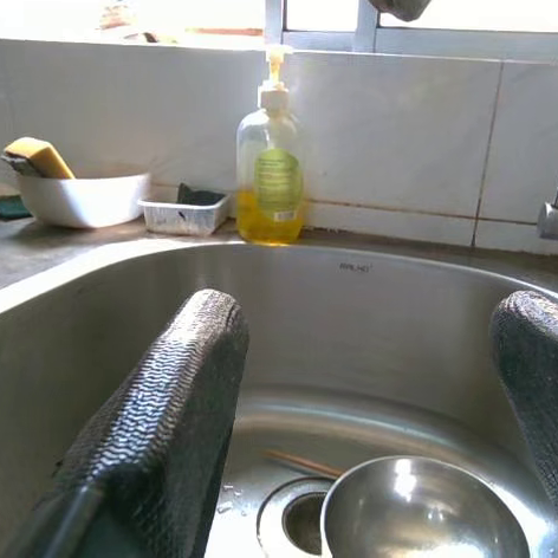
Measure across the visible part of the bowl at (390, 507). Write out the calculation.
True size ≈ 14.0 cm
Endpoints: (323, 507), (506, 507)
Apparent size = 506 − 323 = 183 px
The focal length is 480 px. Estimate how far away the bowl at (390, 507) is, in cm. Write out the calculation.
Distance = focal length × true size ÷ apparent size = 480 × 14.0 ÷ 183 = 36.7 cm
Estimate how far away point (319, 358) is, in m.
0.509
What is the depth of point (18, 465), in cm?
32.0
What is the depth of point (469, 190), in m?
0.492
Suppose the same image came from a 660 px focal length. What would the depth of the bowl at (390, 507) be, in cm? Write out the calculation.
Distance = focal length × true size ÷ apparent size = 660 × 14.0 ÷ 183 = 50.5 cm
